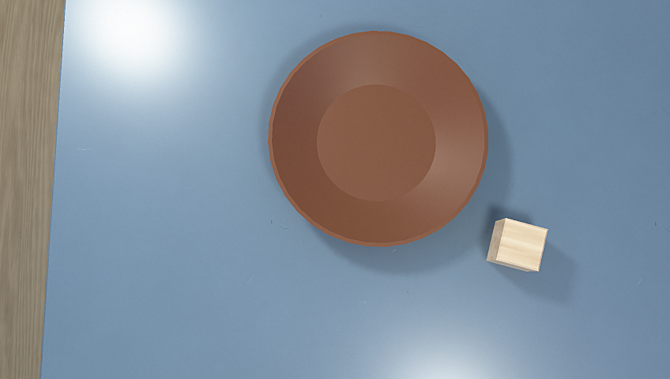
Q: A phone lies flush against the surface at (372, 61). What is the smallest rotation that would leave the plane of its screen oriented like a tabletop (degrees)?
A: 36
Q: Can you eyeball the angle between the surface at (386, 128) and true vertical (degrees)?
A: 90
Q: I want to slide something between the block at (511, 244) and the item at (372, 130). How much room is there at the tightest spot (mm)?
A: 28
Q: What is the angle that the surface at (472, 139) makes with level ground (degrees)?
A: 36
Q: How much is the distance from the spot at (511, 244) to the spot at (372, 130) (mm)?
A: 137
